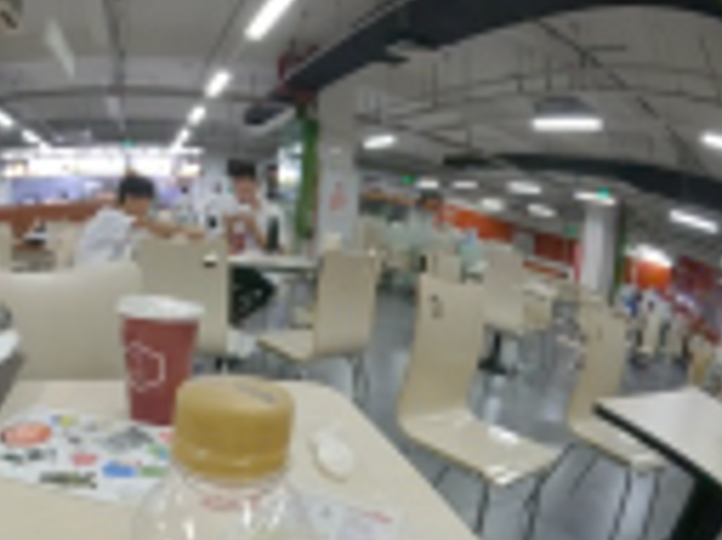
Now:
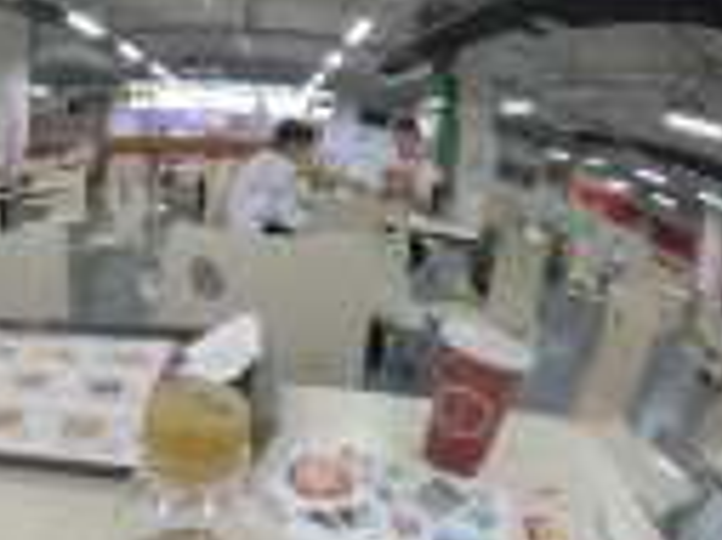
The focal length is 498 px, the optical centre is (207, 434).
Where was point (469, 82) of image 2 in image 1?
[329, 122]
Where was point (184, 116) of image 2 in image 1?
[56, 183]
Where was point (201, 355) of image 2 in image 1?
out of view
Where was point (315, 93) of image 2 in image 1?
[182, 150]
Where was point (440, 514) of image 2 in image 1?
[121, 450]
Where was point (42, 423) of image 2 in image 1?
out of view
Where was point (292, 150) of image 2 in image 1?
[132, 204]
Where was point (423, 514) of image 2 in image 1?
[104, 450]
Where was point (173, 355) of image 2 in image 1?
out of view
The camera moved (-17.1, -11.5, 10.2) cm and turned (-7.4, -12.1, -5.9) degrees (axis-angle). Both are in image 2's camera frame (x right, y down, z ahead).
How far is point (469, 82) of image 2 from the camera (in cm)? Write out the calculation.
Match in image 1: (329, 122)
Lens distortion: too large to triangulate
Depth ≈ 428.0 cm
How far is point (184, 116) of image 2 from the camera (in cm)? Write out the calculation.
Match in image 1: (56, 183)
Lens distortion: too large to triangulate
Depth ≈ 613.5 cm
